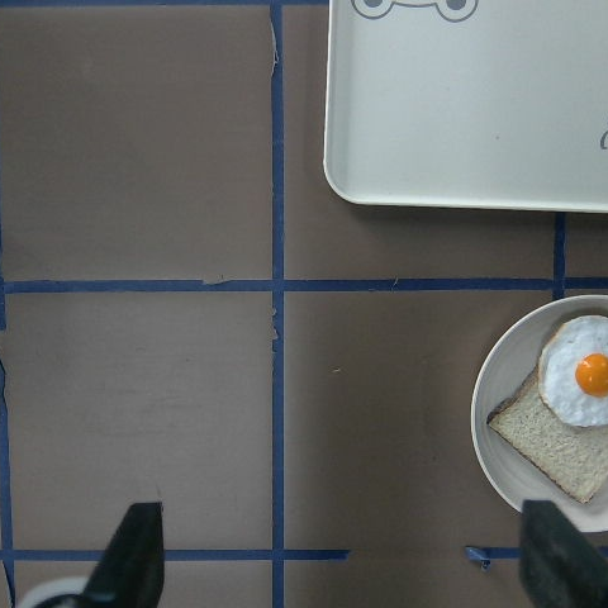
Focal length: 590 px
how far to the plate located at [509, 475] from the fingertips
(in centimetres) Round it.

39 cm

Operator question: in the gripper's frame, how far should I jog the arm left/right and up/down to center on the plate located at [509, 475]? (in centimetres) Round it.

17 cm to the right and 13 cm down

